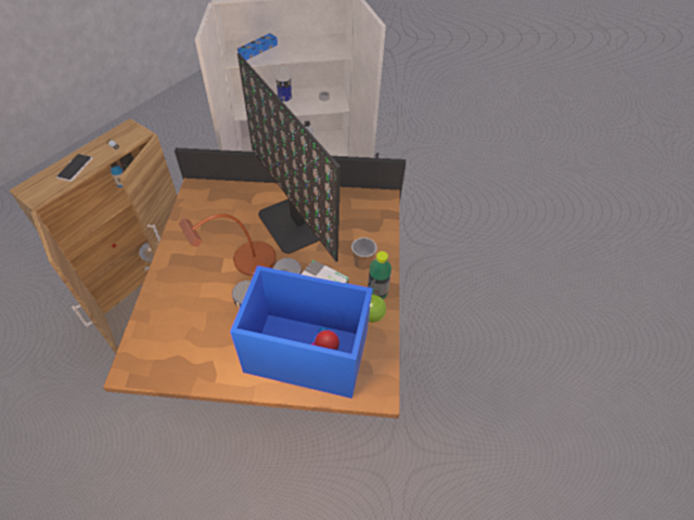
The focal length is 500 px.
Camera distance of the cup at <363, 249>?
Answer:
Approximately 1.55 meters
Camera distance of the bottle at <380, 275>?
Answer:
Approximately 1.38 meters
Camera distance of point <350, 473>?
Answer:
Approximately 1.97 meters
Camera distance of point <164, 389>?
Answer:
Approximately 1.28 meters
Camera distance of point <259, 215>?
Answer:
Approximately 1.66 meters
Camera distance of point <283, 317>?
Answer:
Approximately 1.42 meters
